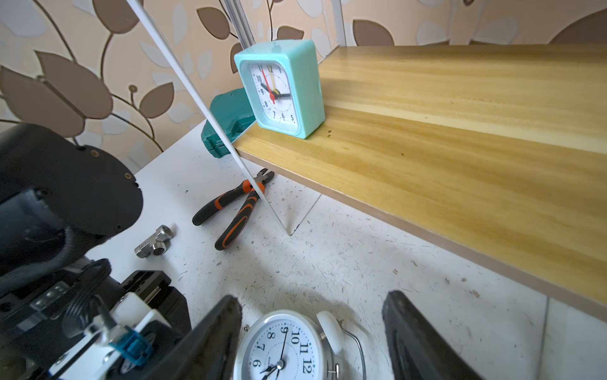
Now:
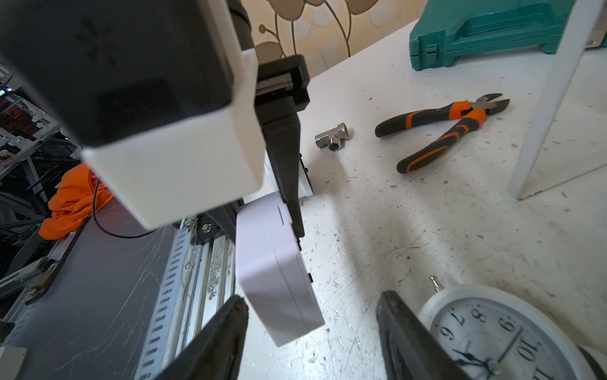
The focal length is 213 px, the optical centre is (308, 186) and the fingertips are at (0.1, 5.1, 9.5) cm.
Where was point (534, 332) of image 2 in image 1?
[296, 324]
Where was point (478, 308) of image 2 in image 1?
[270, 330]
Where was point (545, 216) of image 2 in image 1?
[303, 239]
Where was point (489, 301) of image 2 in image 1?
[274, 321]
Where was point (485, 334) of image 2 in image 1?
[275, 345]
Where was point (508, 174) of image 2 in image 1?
[283, 220]
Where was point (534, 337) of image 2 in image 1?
[297, 326]
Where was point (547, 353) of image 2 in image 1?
[303, 332]
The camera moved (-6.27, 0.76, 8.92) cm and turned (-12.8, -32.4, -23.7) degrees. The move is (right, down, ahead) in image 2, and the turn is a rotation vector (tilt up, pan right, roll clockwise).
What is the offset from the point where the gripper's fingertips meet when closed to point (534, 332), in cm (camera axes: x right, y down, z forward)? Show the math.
Match in image 1: (296, 324)
Lens distortion: small
With the camera's turn undone = (296, 324) rotated by (12.8, 32.4, 23.7) degrees = (371, 279)
Disparity in x = 371 - 534 = -163 px
Pixels from centre = 371 - 308 = 63 px
Depth = (focal length * move right - pixels from centre * move ahead) / disparity = (213 * (-6.27) - 63 * 8.92) / (-163) = (-1335.51 - 561.96) / (-163) = -1897.47 / (-163) = 11.6 cm
Right of the camera ≈ 12.3 cm
Down from the camera ≈ 7.4 cm
From the fingertips = (right, down, depth) - fingertips = (12.3, 7.4, 11.6) - (0.1, 5.1, 9.5) = (12.2, 2.3, 2.1) cm
Is that point where the fingertips would close? no
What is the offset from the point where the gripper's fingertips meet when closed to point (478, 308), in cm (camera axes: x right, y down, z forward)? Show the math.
Match in image 1: (270, 330)
Lens distortion: small
With the camera's turn undone = (270, 330) rotated by (12.8, 32.4, 23.7) degrees = (348, 269)
Disparity in x = 348 - 478 = -130 px
Pixels from centre = 348 - 308 = 40 px
Depth = (focal length * move right - pixels from centre * move ahead) / disparity = (213 * (-6.27) - 40 * 8.92) / (-130) = (-1335.51 - 356.8) / (-130) = -1692.31 / (-130) = 13.0 cm
Right of the camera ≈ 10.4 cm
Down from the camera ≈ 6.9 cm
From the fingertips = (right, down, depth) - fingertips = (10.4, 6.9, 13.0) - (0.1, 5.1, 9.5) = (10.3, 1.8, 3.5) cm
Is that point where the fingertips would close? no
